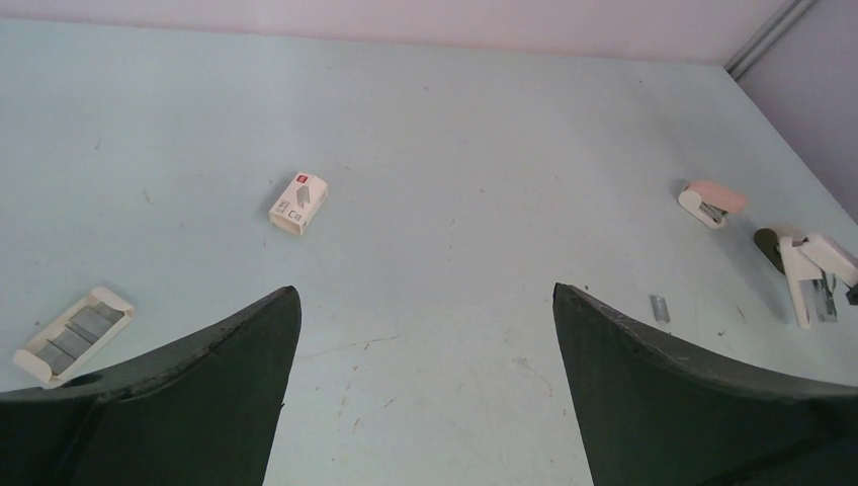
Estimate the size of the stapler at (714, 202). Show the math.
Actual span ≈ 5.7 cm
Opposite edges: (689, 183), (729, 213)
Span in pixels = √((729 - 689)² + (213 - 183)²) = 50 px
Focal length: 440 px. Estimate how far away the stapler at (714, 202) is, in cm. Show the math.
Distance from the camera = focal length × actual span / span in pixels = 440 × 5.7 / 50 = 50.2 cm
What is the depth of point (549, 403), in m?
0.367
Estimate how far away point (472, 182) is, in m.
0.475
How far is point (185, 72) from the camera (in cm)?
45.2
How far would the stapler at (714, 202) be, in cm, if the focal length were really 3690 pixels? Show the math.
Distance from the camera = focal length × actual span / span in pixels = 3690 × 5.7 / 50 = 420.7 cm
